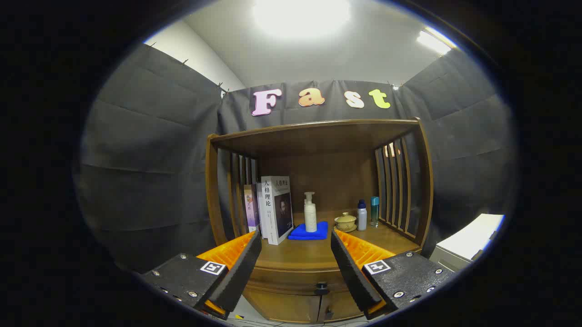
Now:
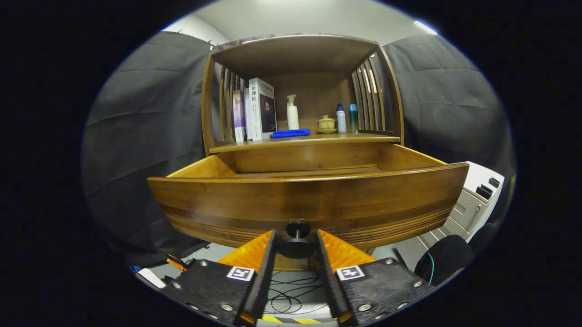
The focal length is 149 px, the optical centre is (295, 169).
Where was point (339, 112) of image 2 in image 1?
[360, 211]
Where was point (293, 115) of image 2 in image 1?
[311, 215]
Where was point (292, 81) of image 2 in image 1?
[309, 166]
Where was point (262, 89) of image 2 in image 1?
[276, 188]
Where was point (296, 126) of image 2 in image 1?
[314, 225]
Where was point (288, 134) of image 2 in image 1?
[305, 237]
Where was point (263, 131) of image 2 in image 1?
[279, 235]
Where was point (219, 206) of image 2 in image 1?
out of view
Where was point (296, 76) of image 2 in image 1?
[314, 159]
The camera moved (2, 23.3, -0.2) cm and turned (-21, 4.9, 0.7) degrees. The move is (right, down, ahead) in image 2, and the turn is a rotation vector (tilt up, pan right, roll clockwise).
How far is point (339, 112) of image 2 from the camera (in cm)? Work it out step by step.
Match in image 1: (360, 211)
Lens distortion: too large to triangulate
Depth by eye ≈ 52.7 cm
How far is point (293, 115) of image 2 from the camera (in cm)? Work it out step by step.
Match in image 1: (311, 215)
Lens distortion: too large to triangulate
Depth by eye ≈ 55.5 cm
